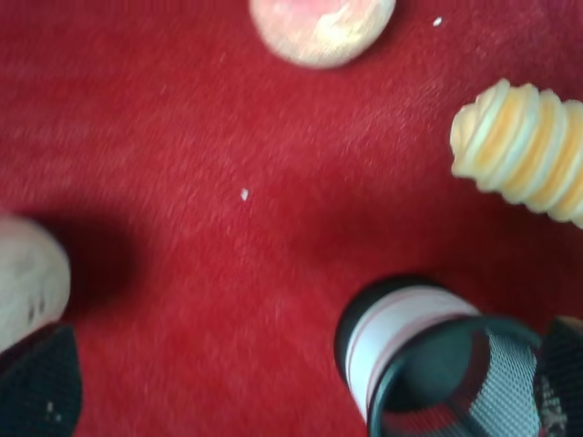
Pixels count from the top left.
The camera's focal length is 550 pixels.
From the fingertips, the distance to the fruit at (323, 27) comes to 7 inches.
